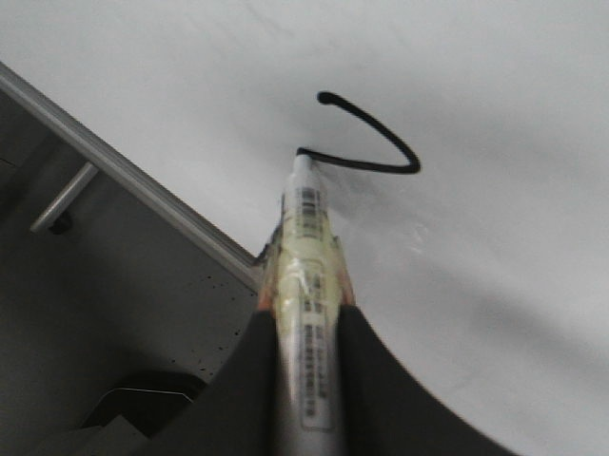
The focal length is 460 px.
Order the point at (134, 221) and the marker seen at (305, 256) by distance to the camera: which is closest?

marker seen at (305, 256)

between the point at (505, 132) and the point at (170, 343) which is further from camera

point at (170, 343)

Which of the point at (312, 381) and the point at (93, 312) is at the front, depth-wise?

point at (312, 381)

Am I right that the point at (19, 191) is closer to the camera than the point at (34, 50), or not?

no

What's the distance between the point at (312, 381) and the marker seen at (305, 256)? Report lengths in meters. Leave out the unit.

0.035

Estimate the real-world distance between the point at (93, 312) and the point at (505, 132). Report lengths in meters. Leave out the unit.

1.150

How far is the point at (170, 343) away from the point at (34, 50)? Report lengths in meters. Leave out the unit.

0.941

